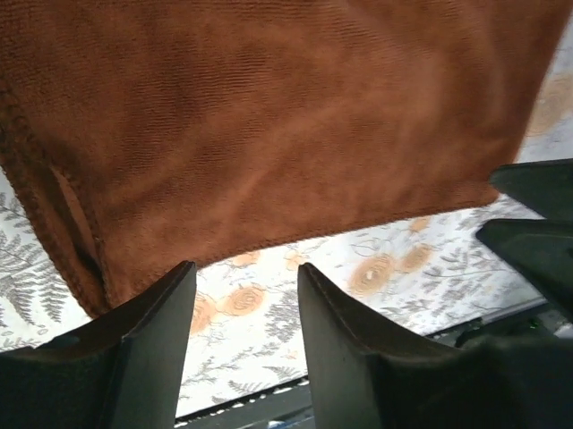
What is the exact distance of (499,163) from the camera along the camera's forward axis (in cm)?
26.7

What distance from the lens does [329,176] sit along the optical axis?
0.214 m

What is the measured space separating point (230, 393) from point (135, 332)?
0.885 feet

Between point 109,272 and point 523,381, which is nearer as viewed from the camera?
point 523,381

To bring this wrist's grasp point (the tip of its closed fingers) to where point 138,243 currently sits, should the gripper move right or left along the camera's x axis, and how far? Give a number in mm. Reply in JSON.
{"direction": "left", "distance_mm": 54}

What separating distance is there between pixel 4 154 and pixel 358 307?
0.445 feet

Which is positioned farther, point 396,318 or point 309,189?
point 396,318

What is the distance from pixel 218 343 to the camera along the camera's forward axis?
27.1cm

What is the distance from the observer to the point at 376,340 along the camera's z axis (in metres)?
0.076

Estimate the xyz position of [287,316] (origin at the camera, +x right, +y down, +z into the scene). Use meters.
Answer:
(0.000, 0.077, 0.290)

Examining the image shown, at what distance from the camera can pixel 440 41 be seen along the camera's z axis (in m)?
0.196

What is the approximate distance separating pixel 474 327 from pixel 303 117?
383 mm

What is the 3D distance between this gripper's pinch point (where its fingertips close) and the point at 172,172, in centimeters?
5.7

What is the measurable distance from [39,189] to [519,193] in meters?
0.250

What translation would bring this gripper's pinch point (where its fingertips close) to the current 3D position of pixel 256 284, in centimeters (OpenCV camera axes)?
(-0.4, 2.6, 10.6)

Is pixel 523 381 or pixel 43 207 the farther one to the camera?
pixel 43 207

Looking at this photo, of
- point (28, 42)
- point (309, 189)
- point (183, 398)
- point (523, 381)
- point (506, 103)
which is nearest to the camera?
point (523, 381)

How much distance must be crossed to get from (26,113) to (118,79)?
35 mm

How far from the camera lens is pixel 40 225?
5.92 inches

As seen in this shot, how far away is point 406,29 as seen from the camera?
184 mm

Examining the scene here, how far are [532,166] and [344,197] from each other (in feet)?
0.343

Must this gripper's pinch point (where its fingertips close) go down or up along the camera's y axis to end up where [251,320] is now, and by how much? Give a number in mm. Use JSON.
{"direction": "down", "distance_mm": 55}

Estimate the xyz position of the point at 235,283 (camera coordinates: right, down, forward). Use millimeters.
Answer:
(-33, 45, 245)

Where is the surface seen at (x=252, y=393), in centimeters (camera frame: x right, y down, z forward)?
(-3.0, 15.6, 33.0)

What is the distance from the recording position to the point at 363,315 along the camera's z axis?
0.305ft

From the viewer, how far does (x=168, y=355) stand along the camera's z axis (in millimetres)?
96

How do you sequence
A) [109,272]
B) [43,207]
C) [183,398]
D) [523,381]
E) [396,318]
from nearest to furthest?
[523,381] < [43,207] < [109,272] < [183,398] < [396,318]
